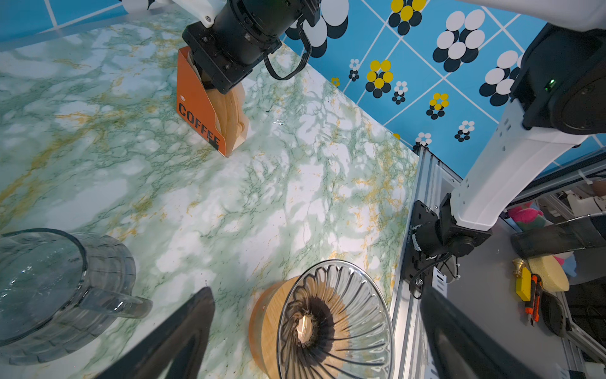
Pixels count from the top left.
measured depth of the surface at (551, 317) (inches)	21.1
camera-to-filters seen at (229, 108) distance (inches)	13.2
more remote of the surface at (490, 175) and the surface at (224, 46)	surface at (490, 175)
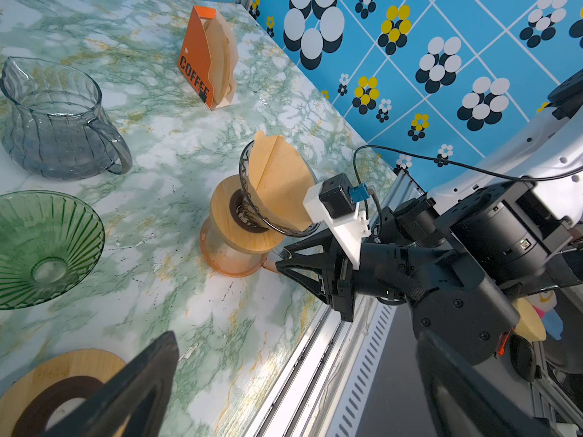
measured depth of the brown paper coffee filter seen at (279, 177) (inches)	10.7
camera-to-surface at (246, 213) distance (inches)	11.2
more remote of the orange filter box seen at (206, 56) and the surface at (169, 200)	orange filter box seen at (206, 56)
